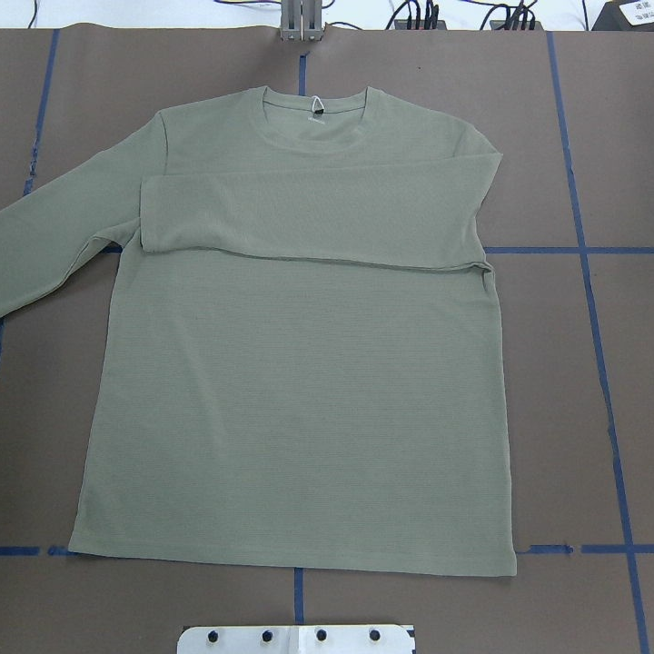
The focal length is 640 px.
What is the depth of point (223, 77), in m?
1.011
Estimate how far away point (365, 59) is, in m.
1.024
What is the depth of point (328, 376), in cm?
83.1
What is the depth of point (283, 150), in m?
0.954
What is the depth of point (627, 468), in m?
0.794
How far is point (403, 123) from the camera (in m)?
0.975
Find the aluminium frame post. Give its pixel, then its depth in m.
(301, 21), 0.989 m
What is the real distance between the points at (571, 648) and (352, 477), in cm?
31.1
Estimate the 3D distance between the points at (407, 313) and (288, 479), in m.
0.272
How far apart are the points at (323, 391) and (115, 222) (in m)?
0.384
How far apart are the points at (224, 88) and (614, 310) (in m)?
0.666
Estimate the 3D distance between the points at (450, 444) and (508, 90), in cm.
57.7
